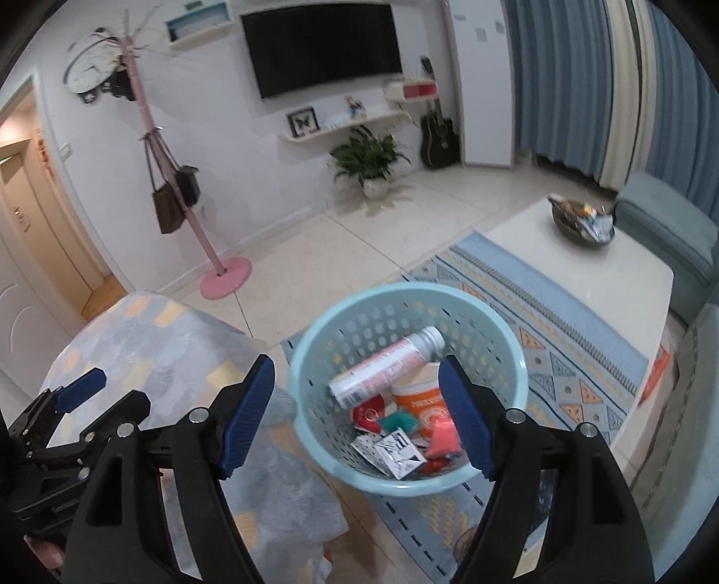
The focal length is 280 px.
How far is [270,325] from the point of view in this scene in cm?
126.2

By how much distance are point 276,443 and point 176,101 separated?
173.4cm

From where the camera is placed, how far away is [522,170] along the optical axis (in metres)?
2.04

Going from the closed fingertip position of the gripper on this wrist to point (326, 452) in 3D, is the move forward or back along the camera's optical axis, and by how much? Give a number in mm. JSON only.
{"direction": "forward", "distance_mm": 105}

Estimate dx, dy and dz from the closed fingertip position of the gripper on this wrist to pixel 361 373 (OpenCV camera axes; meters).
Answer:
(0.002, 0.070, 0.223)

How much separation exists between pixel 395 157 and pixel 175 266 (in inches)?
64.80

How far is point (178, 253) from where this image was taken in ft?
4.97

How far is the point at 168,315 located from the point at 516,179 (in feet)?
8.05

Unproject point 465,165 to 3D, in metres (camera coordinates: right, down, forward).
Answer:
(0.960, -1.149, 2.189)

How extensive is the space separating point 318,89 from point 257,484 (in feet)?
6.38

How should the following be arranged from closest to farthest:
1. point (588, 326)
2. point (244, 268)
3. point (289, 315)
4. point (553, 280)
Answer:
point (588, 326) < point (553, 280) < point (289, 315) < point (244, 268)

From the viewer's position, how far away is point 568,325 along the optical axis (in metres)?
0.54

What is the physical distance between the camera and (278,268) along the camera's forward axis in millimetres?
1555

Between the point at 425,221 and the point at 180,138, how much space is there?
5.176 ft

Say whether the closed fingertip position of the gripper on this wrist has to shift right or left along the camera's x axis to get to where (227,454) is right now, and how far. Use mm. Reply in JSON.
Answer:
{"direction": "left", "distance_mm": 38}

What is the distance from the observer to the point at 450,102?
1.98 meters

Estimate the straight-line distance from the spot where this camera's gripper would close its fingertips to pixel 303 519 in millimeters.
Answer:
164

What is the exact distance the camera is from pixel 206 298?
1489mm

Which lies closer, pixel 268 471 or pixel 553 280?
pixel 268 471

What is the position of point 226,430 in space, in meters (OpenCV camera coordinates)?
(-0.039, 0.040, 0.067)

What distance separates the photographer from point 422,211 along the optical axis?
1732 millimetres

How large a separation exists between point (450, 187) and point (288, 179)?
3.924 ft

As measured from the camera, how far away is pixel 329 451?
241 millimetres

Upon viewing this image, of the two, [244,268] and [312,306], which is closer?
[312,306]

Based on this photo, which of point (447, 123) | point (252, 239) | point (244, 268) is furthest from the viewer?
point (447, 123)

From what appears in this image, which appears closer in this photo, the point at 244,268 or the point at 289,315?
the point at 289,315

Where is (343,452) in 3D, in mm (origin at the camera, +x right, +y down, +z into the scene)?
(-20, 202, 307)
